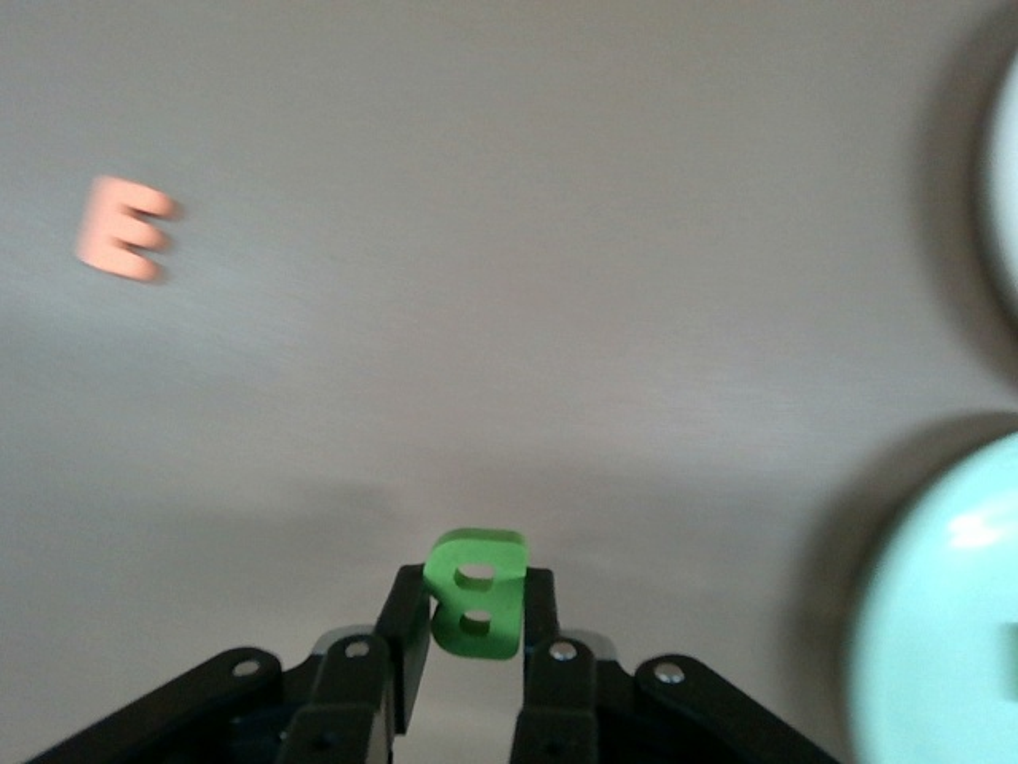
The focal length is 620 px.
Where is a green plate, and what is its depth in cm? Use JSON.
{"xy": [939, 623], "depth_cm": 23.3}
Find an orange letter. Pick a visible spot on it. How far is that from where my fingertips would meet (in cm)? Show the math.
Where the fingertips would meet: at (475, 622), depth ≈ 16.4 cm
Orange letter: at (123, 226), depth ≈ 21.0 cm
Forward = object depth − fingertip depth = 21.0 − 16.4 = 4.6 cm
Right of the fingertips ≈ -12.4 cm
Down from the fingertips ≈ -11.8 cm
Distance = √(forward² + right² + down²) = √(4.6² + (-12.4)² + (-11.8)²) = 17.7 cm
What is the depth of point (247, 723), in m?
0.104
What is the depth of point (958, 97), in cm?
25.0
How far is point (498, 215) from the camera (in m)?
0.229
